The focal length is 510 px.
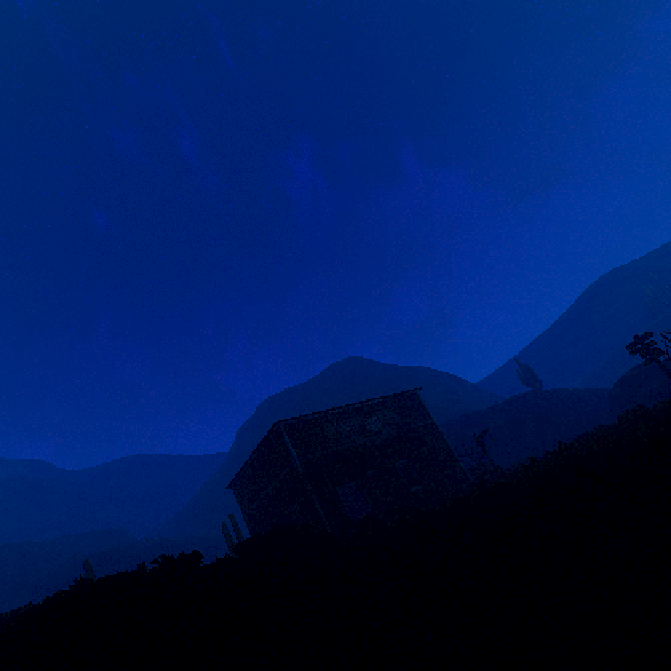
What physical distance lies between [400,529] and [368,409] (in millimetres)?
12294

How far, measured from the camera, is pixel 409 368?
7553 cm

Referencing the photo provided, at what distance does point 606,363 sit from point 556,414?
40390mm

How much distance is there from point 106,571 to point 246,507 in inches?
1019

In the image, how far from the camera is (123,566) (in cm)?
4574

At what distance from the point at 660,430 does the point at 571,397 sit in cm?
3461

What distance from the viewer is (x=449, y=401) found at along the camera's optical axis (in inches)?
2470

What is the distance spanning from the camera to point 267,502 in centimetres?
2720

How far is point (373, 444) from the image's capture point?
27.4 m

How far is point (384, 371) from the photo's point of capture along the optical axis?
7666 cm

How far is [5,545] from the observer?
173 feet

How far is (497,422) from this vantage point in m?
46.0

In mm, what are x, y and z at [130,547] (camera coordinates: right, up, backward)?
(-21102, -21739, -49190)

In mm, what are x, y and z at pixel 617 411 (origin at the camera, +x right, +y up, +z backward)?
(21310, -5978, -40917)

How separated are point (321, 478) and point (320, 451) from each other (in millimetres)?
2966

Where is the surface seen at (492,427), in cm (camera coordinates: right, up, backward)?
(1355, -820, -4571)

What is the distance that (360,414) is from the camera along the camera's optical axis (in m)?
28.3
